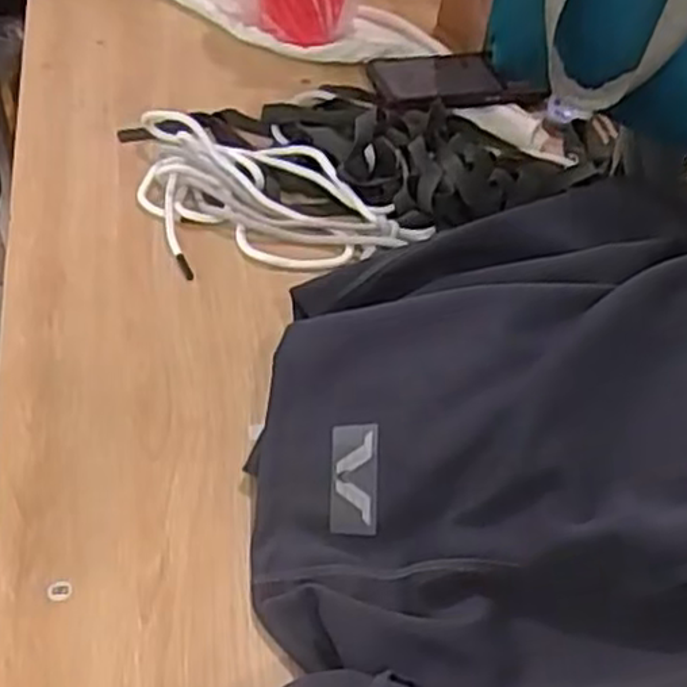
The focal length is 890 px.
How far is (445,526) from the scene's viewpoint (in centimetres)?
44.1

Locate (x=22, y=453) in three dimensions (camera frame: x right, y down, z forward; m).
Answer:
(-0.178, 0.062, 0.505)

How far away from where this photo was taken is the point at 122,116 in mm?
750

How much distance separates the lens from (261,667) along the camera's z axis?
41.7 centimetres

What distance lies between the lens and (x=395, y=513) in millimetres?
453

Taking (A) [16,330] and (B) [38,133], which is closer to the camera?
(A) [16,330]

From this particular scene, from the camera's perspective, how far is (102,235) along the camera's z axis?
0.668 metres

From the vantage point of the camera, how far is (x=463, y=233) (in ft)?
1.664

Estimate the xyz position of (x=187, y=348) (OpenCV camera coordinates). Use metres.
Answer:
(-0.098, 0.004, 0.571)

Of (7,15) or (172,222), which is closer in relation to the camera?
(172,222)

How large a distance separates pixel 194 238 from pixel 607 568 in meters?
0.381

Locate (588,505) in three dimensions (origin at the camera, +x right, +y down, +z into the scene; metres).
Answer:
(0.123, 0.081, 0.432)

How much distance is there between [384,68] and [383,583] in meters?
0.549

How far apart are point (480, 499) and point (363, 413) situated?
7.9cm

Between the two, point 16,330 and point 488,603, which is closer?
point 488,603

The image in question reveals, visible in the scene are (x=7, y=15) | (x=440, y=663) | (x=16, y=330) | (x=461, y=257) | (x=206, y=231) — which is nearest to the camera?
(x=440, y=663)

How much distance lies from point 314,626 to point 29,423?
8.35 inches

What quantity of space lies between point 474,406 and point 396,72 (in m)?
0.479

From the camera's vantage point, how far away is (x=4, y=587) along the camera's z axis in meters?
0.446

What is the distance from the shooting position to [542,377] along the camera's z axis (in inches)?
18.15

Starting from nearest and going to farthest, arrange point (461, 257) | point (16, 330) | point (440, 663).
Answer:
point (440, 663) < point (461, 257) < point (16, 330)

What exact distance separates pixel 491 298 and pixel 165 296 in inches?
9.23

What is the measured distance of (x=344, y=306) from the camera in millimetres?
520
